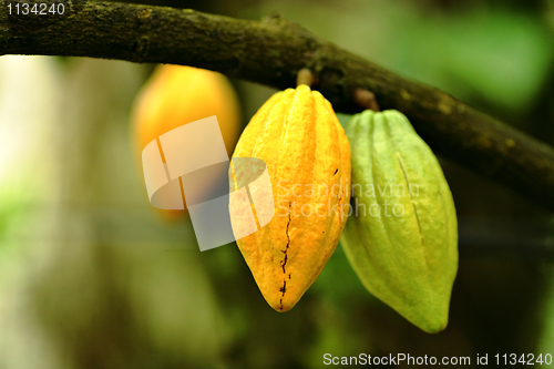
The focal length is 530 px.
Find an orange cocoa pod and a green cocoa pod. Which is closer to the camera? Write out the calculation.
Orange cocoa pod: pixel (297, 192), depth ≈ 36.1 cm
Green cocoa pod: pixel (401, 218), depth ≈ 40.9 cm
Comparison: 36.1 < 40.9
Closer: orange cocoa pod
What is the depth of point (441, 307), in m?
0.425
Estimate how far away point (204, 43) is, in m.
0.428
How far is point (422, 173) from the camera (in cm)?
41.6
